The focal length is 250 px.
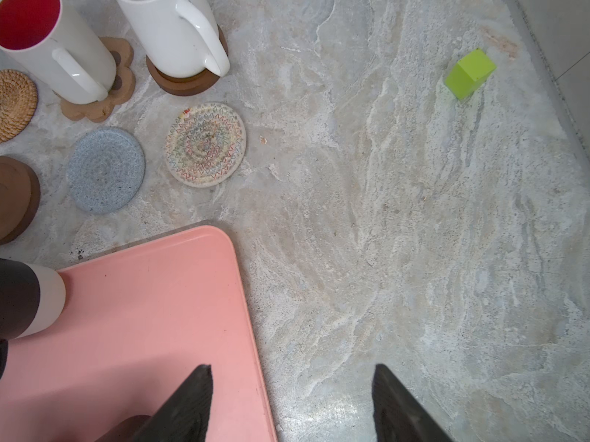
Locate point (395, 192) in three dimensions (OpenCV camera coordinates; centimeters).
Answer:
(11.6, -2.9, 29.3)

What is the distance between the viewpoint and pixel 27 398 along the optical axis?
0.844 feet

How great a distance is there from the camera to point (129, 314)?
0.896 feet

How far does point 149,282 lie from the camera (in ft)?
0.919

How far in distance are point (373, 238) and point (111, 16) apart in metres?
0.476

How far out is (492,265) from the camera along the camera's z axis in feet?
0.885

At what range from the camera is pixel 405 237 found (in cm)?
28.1

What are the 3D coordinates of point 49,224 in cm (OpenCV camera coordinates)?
(-31.4, 0.4, 30.6)

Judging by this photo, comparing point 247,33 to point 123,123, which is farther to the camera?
point 247,33

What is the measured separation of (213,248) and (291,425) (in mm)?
195

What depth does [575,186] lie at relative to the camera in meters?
0.286

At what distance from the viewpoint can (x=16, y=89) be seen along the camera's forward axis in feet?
1.146

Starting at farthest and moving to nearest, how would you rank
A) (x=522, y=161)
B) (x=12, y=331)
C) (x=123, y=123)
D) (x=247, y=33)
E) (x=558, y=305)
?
(x=247, y=33)
(x=123, y=123)
(x=522, y=161)
(x=558, y=305)
(x=12, y=331)

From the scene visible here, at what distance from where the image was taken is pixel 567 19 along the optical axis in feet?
1.119

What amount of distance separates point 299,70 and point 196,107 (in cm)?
14.1

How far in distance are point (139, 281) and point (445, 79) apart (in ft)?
1.420

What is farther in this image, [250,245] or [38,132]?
[38,132]

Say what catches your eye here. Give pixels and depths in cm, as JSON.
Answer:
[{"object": "brown disc", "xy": [182, 84], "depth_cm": 32.9}, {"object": "paw coaster", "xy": [98, 109], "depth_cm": 33.3}]
